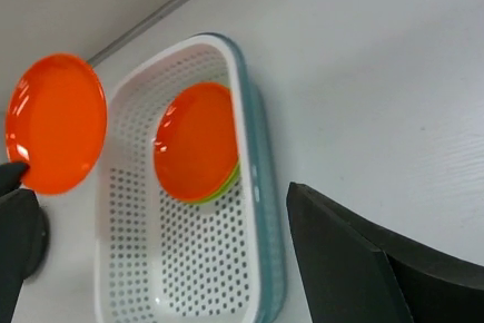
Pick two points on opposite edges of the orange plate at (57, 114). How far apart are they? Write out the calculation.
Real size: about 14.6 cm
Edges: (56, 55), (56, 193)
Size in pixels = 193 - 55 = 138 px
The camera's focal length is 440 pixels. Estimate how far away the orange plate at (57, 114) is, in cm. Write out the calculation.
Distance = focal length * real size / size in pixels = 440 * 14.6 / 138 = 46.6 cm
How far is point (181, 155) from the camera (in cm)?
54.7
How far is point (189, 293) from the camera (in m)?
0.526
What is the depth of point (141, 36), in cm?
75.3
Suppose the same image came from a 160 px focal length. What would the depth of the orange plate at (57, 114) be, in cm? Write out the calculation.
Distance = focal length * real size / size in pixels = 160 * 14.6 / 138 = 16.9 cm
